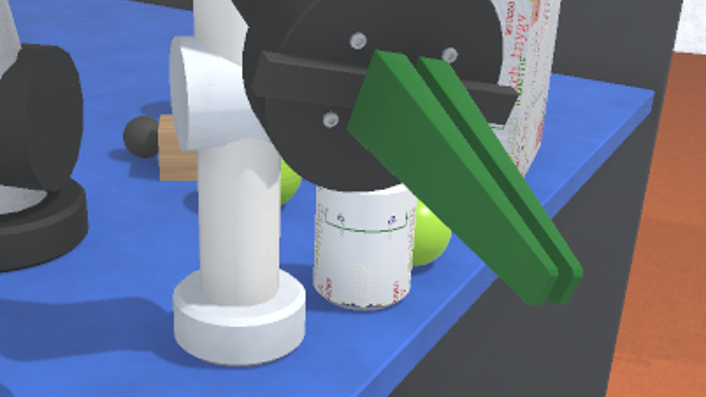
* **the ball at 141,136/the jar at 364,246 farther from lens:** ball
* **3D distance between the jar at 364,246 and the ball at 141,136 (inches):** 13.6
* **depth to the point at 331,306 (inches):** 26.7
